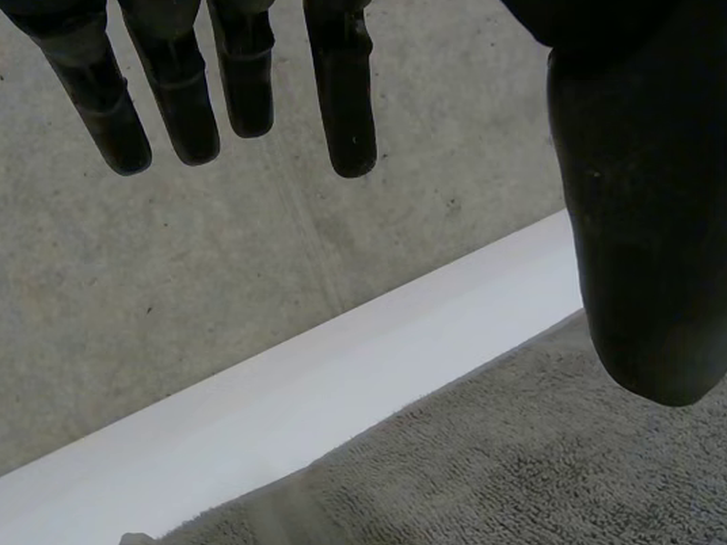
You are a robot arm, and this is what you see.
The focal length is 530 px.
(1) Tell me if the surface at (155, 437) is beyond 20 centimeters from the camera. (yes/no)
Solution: Yes.
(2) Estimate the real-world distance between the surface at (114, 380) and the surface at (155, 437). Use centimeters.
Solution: Just about 11.7 centimeters.
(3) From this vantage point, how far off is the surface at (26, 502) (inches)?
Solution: That's 17.6 inches.
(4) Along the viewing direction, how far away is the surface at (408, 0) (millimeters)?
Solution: That's 715 millimeters.
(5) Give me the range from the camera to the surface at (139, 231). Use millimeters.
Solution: Looks like 581 millimeters.
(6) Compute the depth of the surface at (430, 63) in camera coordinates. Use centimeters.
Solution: 73.0 centimeters, roughly.
